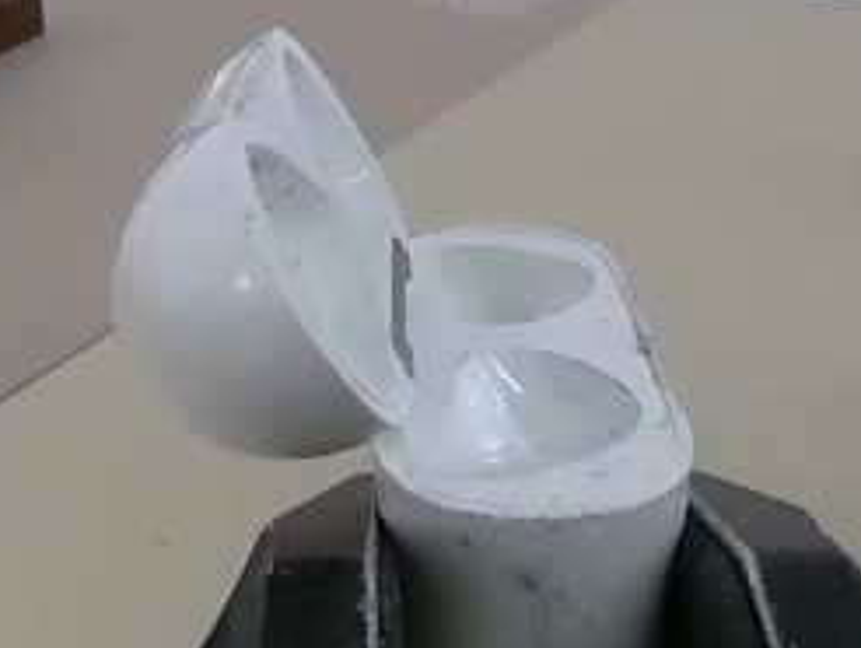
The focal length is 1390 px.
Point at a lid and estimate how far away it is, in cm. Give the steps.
Position in the image: (260, 260)
Opposite edges: (180, 142), (372, 430)
Size in the image = √((372 − 180)² + (430 − 142)²) = 346 px
True size ≈ 2.2 cm
Depth = focal length × true size / size in the image = 1390 × 2.2 / 346 = 8.8 cm
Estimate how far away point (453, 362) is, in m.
0.094
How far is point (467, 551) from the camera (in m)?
0.082
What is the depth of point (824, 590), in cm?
7.7
